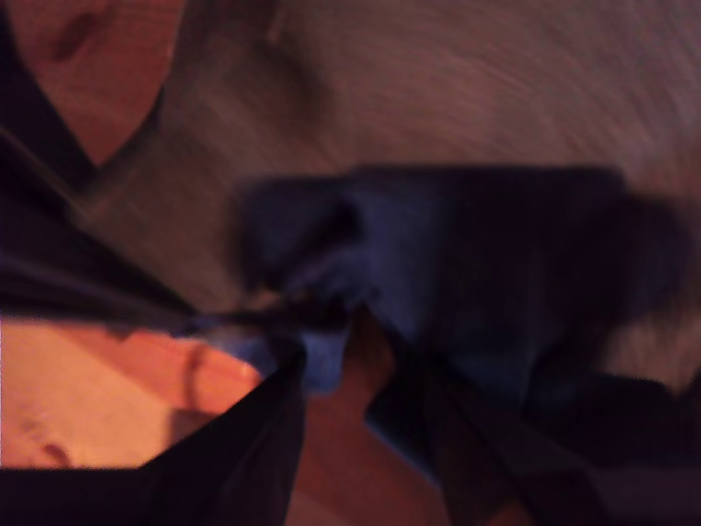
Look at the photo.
- From where the camera sits, does pixel (162, 39) lie nearer than pixel (633, 122)? (yes/no)
- no
- What's the camera's distance to pixel (364, 127)?
- ~143 mm
- What's the distance from my viewpoint to pixel (521, 94)?
- ~131 mm
- Compute the depth of pixel (521, 407) in camera coordinates.
- ~129 mm
